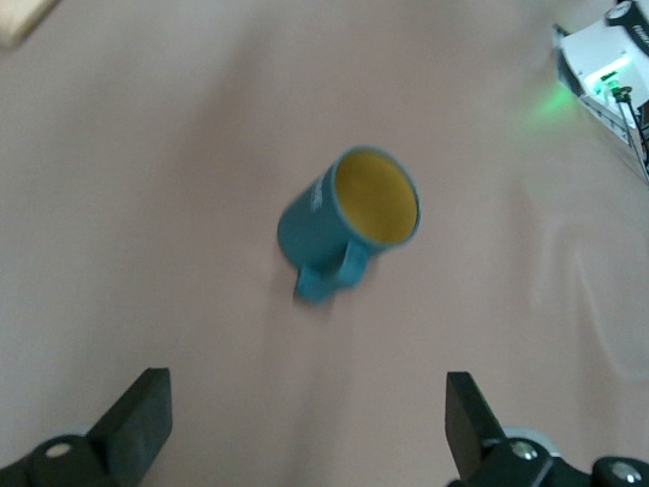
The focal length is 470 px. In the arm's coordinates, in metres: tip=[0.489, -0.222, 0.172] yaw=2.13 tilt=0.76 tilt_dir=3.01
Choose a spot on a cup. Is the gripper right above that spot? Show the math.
Cup: pixel (337, 203)
Going straight down, the gripper lands at: (184, 407)
Error right in the picture ≈ 0.065 m
Error up in the picture ≈ 0.125 m
Picture right, in the arm's axes = (cos(yaw), sin(yaw)) = (cos(2.13), sin(2.13)) = (-0.531, 0.848)
Picture up, in the arm's axes = (-sin(yaw), cos(yaw)) = (-0.848, -0.531)
Move = error right × picture right + error up × picture up = 0.065 × (-0.531, 0.848) + 0.125 × (-0.848, -0.531) = (-0.141, -0.011) m
Target = tip + move = (0.489, -0.222) + (-0.141, -0.011) = (0.348, -0.233) m
Distance to move = √((-0.141)² + (-0.011)²) = 0.141 m
Lined up (within 0.02 m)? 0.141 ≥ 0.02, so no
